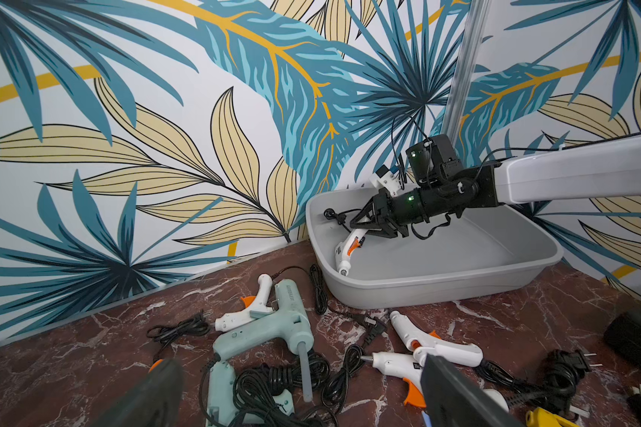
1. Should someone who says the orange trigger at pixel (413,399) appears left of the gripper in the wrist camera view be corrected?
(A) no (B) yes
B
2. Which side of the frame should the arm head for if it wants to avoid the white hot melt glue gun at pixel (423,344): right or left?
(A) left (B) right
A
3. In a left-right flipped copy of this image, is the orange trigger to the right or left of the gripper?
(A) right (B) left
B
